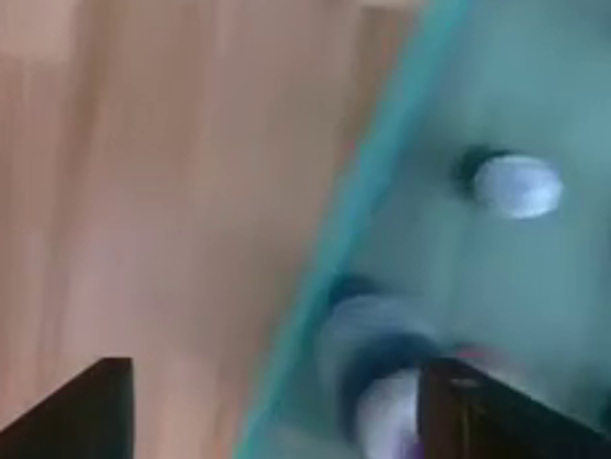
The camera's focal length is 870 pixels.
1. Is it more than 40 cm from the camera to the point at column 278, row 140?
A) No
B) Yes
A
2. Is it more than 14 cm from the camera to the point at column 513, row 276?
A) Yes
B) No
A
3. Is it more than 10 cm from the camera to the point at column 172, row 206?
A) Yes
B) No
A
